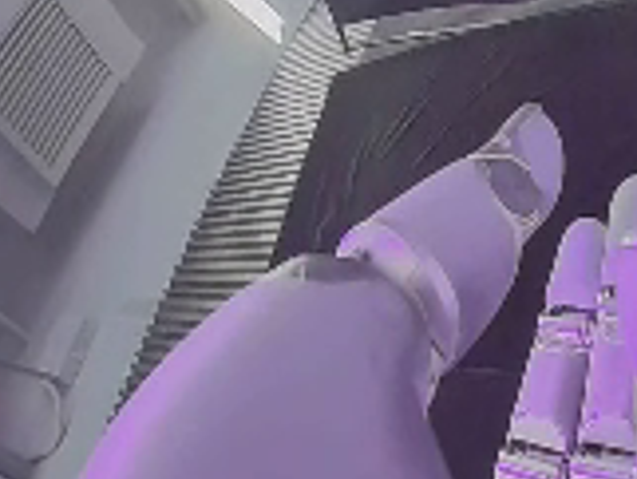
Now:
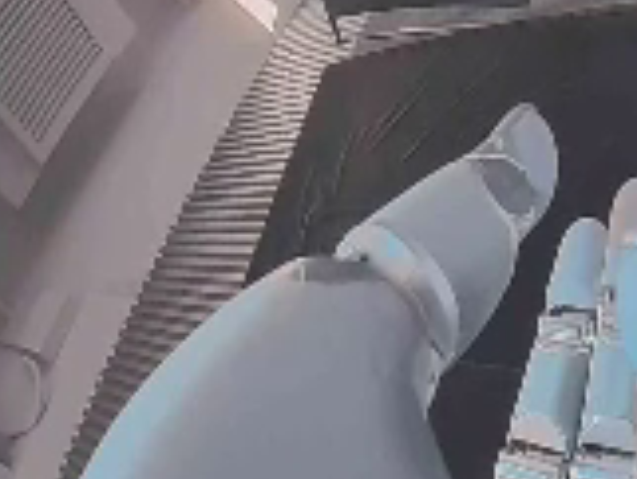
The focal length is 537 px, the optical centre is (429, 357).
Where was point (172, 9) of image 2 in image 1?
[179, 27]
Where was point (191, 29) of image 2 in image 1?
[199, 45]
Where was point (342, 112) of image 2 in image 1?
[352, 121]
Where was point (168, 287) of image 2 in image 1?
[183, 304]
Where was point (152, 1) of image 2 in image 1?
[159, 20]
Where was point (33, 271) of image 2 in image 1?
[49, 295]
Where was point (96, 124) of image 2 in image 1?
[108, 145]
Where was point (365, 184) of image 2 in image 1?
[379, 192]
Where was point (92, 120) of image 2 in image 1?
[104, 142]
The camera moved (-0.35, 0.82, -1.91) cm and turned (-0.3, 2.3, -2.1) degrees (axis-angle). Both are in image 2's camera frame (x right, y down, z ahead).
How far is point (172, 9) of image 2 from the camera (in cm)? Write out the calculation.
Match in image 1: (179, 27)
Lens distortion: too large to triangulate
Estimated depth ~ 196.7 cm
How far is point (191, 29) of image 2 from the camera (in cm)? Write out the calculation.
Match in image 1: (199, 45)
Lens distortion: too large to triangulate
Estimated depth ~ 203.0 cm
